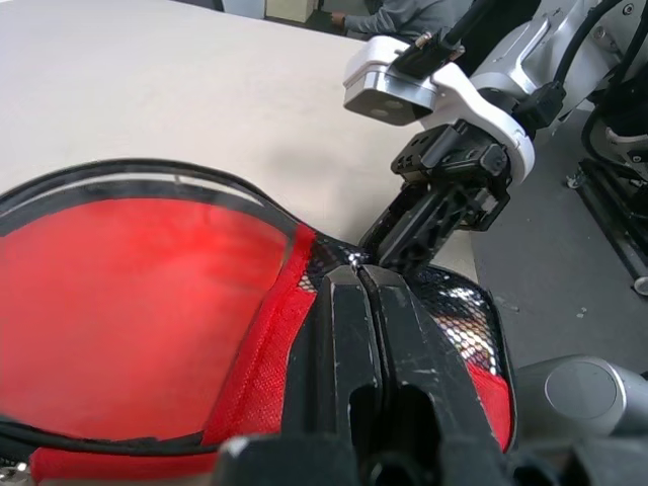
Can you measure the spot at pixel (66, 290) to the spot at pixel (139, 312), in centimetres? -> 3.8
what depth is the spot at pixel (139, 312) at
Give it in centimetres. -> 18.3
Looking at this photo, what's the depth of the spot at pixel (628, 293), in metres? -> 1.273
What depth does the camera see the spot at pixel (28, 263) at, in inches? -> 7.9
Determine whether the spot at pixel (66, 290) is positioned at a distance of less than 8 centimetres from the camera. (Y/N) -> N.
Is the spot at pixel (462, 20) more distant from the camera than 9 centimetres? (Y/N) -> Y.
